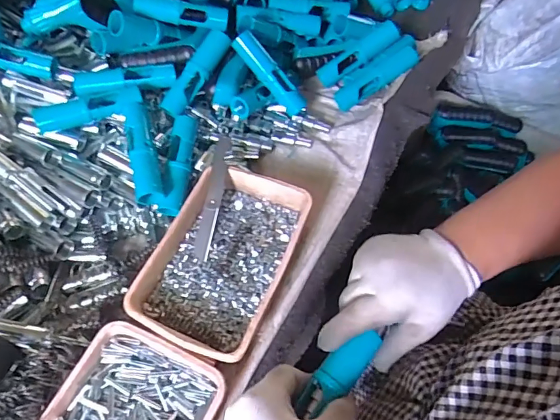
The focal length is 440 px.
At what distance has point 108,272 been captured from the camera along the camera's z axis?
19.32 inches

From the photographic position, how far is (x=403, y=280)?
339 mm

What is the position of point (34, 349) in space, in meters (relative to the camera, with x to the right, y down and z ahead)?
(-0.236, 0.134, 0.426)

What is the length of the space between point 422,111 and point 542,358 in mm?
390

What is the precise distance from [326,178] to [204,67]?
0.205 meters

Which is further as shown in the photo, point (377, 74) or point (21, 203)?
point (377, 74)

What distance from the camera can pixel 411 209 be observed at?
823mm

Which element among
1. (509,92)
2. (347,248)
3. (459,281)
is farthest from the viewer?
(509,92)

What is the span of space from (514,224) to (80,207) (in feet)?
1.445

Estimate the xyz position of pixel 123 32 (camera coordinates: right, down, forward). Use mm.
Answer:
(-196, -222, 554)

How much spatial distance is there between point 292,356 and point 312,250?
0.120 m

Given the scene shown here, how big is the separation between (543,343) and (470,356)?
64 mm

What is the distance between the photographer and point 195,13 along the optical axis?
597 millimetres

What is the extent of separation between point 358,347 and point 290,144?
29.9 centimetres

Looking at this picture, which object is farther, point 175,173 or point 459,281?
point 175,173

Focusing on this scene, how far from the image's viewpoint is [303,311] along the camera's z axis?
0.477 m

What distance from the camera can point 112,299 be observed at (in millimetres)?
474

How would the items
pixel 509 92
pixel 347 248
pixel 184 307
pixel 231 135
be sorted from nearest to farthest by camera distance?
pixel 184 307 → pixel 347 248 → pixel 231 135 → pixel 509 92

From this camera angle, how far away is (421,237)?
387mm

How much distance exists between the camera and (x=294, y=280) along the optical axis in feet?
1.589

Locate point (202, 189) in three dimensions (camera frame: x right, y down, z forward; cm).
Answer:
(-9.1, -2.4, 52.2)

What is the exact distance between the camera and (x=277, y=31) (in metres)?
0.610
